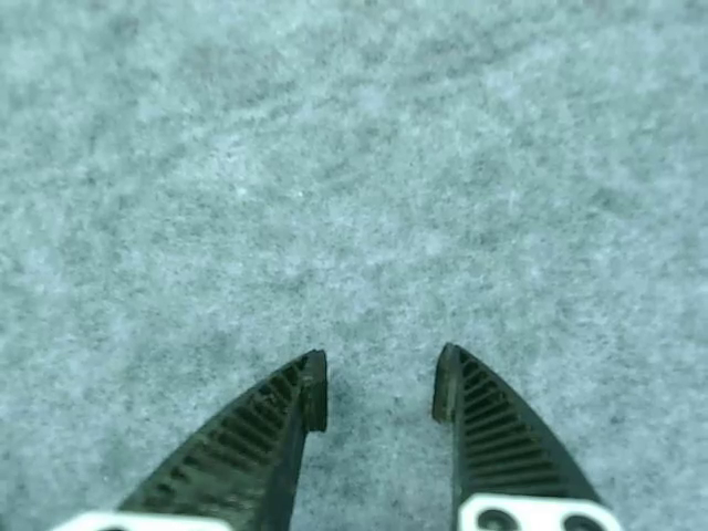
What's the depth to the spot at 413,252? Approx. 12.8cm
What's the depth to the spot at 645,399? Approx. 12.5cm
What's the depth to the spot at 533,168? Approx. 12.6cm
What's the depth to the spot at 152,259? Approx. 13.3cm
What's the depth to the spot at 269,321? Approx. 13.1cm
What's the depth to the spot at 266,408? Approx. 9.9cm
